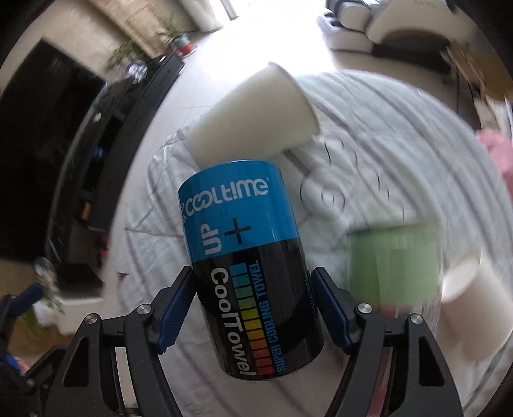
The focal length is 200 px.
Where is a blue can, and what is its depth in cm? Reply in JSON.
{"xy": [246, 257], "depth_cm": 9.2}
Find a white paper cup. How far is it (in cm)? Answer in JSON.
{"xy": [266, 116], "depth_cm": 12.3}
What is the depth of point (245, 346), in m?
0.085
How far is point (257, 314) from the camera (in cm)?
8.7
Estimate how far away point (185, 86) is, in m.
1.274
